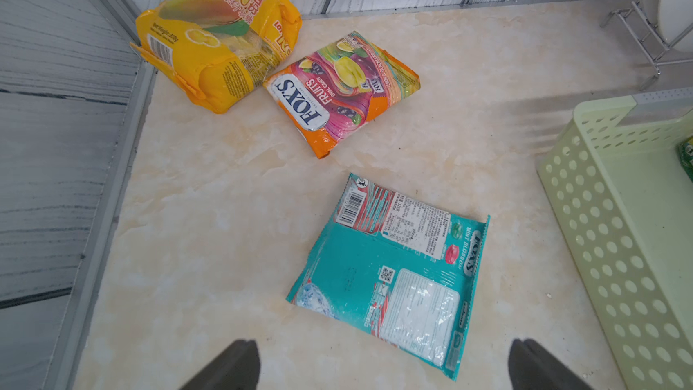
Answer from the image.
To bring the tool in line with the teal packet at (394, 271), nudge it right.
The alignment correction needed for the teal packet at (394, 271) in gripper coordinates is 17 millimeters to the right and 87 millimeters down.
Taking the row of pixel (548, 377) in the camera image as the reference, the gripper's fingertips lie above it.
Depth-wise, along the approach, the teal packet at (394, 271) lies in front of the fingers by 132 millimeters.
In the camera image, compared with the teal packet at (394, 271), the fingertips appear lower.
